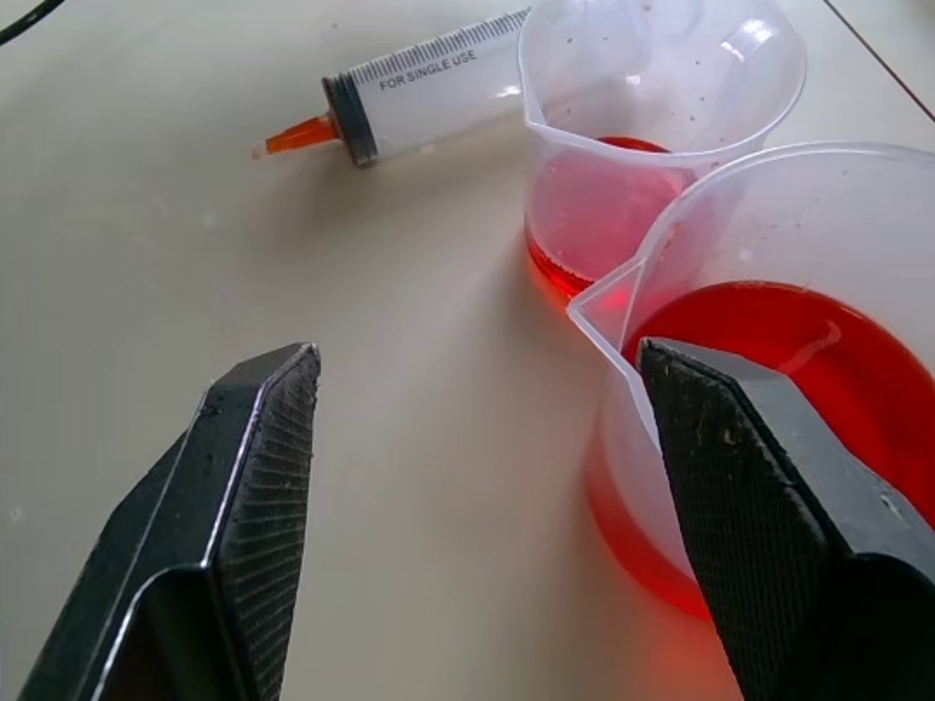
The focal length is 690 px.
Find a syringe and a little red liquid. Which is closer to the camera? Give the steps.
Syringe: at (422, 94), depth ~ 27.4 cm
Little red liquid: at (866, 382), depth ~ 19.3 cm
Comparison: 19.3 < 27.4
Closer: little red liquid
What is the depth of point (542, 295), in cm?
25.8
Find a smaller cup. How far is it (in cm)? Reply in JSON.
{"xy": [634, 125], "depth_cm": 27.1}
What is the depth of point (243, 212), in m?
0.29
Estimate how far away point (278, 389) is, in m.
0.08
